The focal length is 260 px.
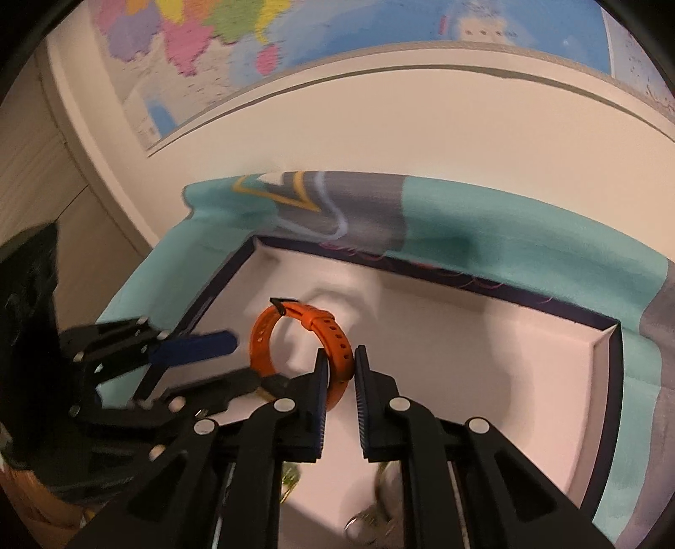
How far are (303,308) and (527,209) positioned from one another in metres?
0.17

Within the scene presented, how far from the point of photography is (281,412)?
0.07 m

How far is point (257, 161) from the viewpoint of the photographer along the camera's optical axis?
28.9cm

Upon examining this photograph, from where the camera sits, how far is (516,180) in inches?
5.77

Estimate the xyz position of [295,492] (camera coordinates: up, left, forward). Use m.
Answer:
(-0.116, 0.025, 0.115)

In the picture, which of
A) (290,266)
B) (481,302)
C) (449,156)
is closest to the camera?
(481,302)

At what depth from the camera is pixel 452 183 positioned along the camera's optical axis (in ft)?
0.59

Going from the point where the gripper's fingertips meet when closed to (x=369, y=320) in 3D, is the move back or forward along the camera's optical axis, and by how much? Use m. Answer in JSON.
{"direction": "forward", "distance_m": 0.045}

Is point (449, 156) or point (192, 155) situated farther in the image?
point (192, 155)

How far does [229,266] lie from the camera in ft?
0.71

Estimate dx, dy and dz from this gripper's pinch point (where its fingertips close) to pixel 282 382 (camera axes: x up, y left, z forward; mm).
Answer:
(-15, 33, 10)

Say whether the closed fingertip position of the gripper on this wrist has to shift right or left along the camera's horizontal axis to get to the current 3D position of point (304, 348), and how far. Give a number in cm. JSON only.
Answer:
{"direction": "left", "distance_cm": 2.5}

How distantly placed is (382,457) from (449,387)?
0.266ft

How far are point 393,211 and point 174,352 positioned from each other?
200 millimetres

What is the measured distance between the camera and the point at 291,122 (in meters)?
0.22

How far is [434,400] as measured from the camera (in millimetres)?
130

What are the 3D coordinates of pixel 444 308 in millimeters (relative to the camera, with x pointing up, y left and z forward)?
(-11, -69, 161)

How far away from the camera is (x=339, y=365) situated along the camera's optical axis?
115 mm

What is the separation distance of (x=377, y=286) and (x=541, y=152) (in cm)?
16.0

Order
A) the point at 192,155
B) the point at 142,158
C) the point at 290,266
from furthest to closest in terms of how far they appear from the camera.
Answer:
the point at 142,158
the point at 192,155
the point at 290,266

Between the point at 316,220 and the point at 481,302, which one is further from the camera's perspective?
the point at 316,220

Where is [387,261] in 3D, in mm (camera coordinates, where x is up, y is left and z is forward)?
(20, -32, 167)

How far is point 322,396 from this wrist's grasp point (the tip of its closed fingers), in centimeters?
4.3

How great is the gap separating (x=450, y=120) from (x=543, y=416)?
0.20 meters

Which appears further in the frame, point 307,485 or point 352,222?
point 352,222

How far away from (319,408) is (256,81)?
285 millimetres

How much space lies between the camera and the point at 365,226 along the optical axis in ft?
0.82
